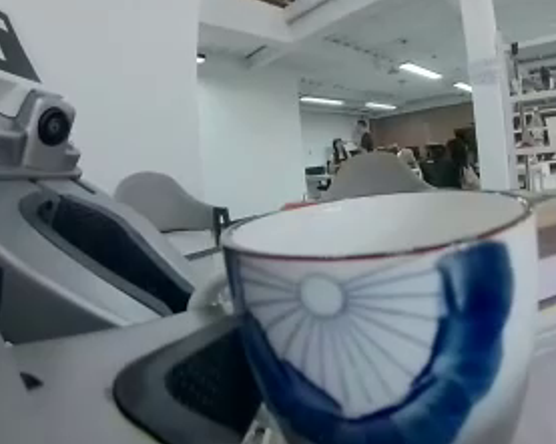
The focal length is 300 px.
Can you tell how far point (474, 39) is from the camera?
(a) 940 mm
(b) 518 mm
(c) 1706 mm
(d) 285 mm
(c) 1706 mm
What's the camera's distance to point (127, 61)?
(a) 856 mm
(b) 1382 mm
(b) 1382 mm
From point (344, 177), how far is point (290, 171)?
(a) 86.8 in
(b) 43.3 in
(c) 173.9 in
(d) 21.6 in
(c) 173.9 in
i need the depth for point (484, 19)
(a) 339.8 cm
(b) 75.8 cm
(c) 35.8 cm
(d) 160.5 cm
(d) 160.5 cm
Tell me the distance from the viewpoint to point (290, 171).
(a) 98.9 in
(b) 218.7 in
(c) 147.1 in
(b) 218.7 in
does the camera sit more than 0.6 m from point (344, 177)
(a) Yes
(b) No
(a) Yes
